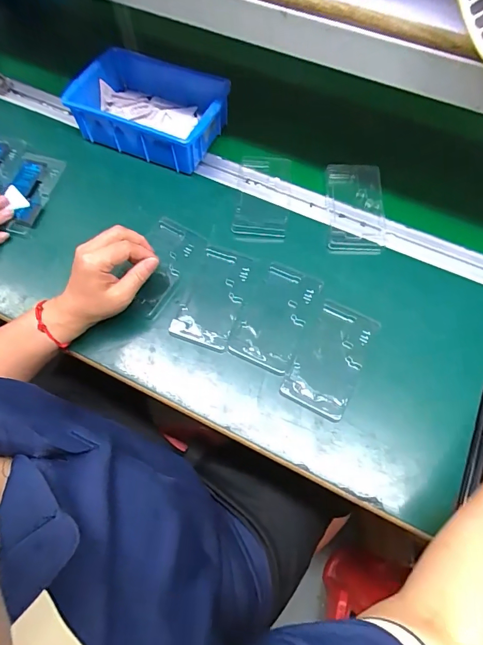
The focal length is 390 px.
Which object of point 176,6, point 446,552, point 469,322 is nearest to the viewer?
point 446,552

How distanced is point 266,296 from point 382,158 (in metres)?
0.415

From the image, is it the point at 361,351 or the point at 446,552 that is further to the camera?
the point at 361,351

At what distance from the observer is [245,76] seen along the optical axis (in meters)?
0.623

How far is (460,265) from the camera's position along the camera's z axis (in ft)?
1.626

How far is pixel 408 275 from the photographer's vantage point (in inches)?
19.40

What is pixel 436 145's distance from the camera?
2.113 feet

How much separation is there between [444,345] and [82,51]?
98.5 centimetres

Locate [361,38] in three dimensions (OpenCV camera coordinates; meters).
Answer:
(0.106, -0.250, 0.348)

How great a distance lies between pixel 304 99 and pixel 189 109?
0.177 meters

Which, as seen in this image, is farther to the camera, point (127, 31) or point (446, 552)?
point (127, 31)

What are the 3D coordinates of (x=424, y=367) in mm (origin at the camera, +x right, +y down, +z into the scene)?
(208, 51, 449)

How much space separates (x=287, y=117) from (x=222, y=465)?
0.586 m

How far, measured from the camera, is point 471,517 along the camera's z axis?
12.65 inches

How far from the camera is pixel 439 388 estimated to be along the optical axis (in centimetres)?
44.0

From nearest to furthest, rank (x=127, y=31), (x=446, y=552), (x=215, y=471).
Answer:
(x=446, y=552)
(x=215, y=471)
(x=127, y=31)

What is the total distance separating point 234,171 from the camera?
56.3 centimetres

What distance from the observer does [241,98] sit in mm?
695

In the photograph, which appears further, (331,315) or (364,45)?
(331,315)

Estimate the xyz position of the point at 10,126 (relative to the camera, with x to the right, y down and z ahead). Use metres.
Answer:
(-0.357, -0.303, 0.610)

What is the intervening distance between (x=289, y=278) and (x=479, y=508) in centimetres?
29.9

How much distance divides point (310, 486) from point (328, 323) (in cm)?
28.2

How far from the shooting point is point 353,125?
2.089 ft
